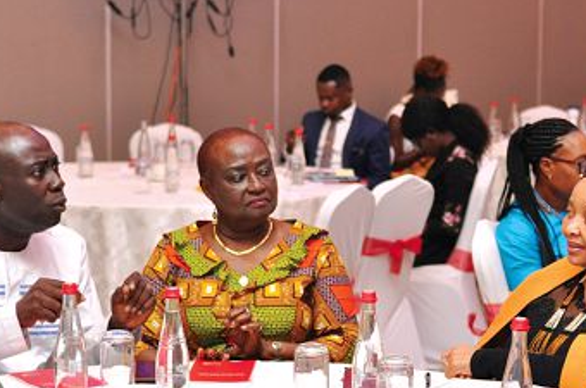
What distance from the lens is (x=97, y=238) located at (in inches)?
221

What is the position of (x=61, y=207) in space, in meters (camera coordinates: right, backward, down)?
(-0.61, -3.48, 0.04)

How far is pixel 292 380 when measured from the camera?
296 cm

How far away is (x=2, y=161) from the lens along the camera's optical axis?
3.45 m

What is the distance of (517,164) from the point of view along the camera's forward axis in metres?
4.13

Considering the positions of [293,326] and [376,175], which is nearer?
[293,326]

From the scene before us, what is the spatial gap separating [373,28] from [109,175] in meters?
3.96

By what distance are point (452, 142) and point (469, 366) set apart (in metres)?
3.27

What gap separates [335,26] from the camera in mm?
10265

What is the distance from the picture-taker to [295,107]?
395 inches

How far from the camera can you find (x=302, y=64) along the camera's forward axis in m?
10.1

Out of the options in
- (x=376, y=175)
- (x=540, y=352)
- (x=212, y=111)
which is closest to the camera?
(x=540, y=352)

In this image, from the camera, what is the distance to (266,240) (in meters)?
3.55

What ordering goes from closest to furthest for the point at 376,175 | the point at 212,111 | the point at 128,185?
the point at 128,185 → the point at 376,175 → the point at 212,111

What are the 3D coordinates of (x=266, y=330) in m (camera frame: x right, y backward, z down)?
(-0.07, -3.42, 0.36)

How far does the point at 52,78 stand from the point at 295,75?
1.97 m

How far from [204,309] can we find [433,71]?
6288mm

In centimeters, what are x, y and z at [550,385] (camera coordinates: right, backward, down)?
(59, -292, 44)

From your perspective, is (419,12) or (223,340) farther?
(419,12)

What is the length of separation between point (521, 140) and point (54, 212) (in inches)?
60.7

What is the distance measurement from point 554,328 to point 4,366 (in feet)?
4.51

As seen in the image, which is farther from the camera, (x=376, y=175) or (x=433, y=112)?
(x=376, y=175)

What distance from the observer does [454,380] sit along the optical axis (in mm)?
2913
